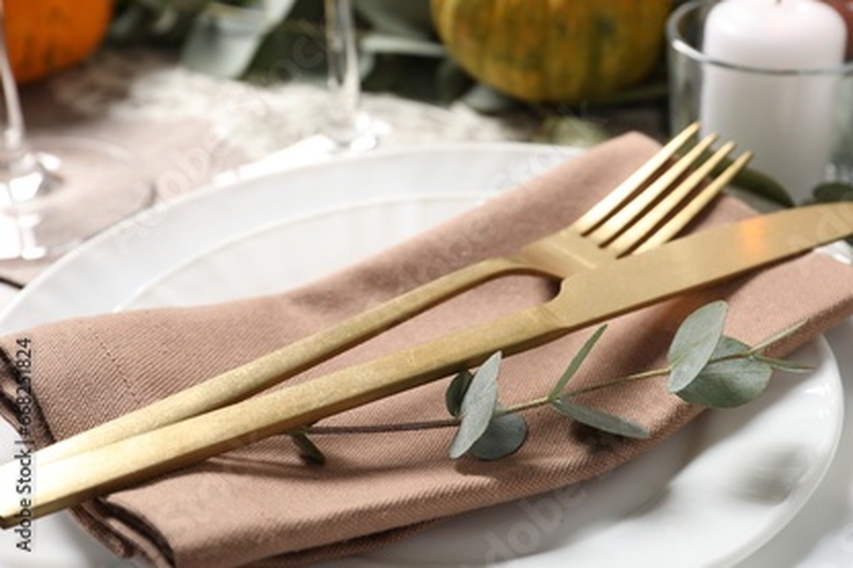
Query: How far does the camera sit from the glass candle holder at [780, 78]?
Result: Approx. 60.9 cm.
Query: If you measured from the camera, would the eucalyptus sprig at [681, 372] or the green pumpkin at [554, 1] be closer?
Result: The eucalyptus sprig.
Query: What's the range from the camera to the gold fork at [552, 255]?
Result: Approx. 52.6 cm.
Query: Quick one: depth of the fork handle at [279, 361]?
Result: Approx. 47.5 cm.
